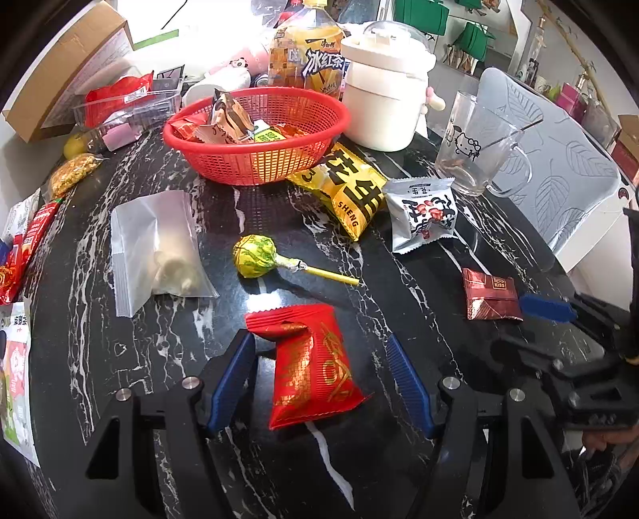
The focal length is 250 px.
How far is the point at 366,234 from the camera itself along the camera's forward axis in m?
0.187

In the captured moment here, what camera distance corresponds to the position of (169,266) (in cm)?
13.1

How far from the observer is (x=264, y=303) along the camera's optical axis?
14.6 cm

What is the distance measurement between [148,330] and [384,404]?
14.9 cm

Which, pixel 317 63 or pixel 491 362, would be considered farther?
pixel 317 63

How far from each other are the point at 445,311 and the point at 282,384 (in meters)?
0.124

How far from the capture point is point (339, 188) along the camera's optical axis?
17.5 cm

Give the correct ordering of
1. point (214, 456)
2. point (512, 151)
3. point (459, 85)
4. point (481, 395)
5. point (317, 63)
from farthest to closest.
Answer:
point (459, 85), point (317, 63), point (512, 151), point (214, 456), point (481, 395)

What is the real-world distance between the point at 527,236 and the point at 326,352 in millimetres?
303

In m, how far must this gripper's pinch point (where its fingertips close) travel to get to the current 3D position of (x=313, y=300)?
0.027

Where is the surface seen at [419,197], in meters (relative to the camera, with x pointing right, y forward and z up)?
(0.079, 0.176, 0.057)

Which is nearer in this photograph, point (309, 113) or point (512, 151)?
point (512, 151)

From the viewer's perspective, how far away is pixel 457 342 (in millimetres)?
143

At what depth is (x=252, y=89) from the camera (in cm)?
23.2

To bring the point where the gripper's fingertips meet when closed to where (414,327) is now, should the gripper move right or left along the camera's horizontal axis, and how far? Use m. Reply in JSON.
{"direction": "right", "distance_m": 0.062}

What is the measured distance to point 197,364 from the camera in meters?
0.120

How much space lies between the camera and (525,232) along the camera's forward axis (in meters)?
0.230

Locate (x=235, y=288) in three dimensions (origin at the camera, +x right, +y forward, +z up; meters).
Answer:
(-0.053, 0.150, -0.011)

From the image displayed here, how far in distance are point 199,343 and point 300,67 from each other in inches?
11.91

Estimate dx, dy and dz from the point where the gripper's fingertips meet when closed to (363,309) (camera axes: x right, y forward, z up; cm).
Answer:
(2.8, 2.0, 1.0)

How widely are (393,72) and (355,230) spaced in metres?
0.165

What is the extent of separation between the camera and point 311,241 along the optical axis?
0.582 feet

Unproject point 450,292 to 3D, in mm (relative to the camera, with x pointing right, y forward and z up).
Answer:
(99, 165, -16)

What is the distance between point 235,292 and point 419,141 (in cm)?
33.6

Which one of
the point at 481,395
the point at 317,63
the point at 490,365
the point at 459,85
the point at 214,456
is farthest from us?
the point at 459,85

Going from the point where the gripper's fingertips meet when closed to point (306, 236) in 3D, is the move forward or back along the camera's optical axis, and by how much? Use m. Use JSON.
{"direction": "forward", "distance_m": 0.049}

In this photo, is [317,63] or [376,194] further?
[317,63]
